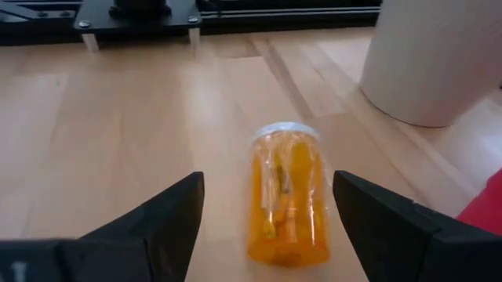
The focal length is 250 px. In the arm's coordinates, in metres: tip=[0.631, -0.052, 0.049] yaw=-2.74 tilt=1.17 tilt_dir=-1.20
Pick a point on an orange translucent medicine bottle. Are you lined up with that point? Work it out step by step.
Orange translucent medicine bottle: at (288, 223)
Going straight down, the gripper lands at: (269, 209)
Gap right in the picture ~ 0.008 m
Gap up in the picture ~ -0.009 m
Picture right, in the arm's axes = (cos(yaw), sin(yaw)) = (cos(-2.74), sin(-2.74)) = (-0.920, -0.391)
Picture up, in the arm's axes = (-sin(yaw), cos(yaw)) = (0.391, -0.920)
Move = gap right * picture right + gap up * picture up = 0.008 * (-0.920, -0.391) + (-0.009) * (0.391, -0.920) = (-0.011, 0.005) m
Goal = tip + move = (0.631, -0.052) + (-0.011, 0.005) = (0.620, -0.047) m
Distance to move = sqrt((-0.011)**2 + 0.005**2) = 0.012 m
Lined up (within 0.02 m)? 0.012 < 0.02, so yes
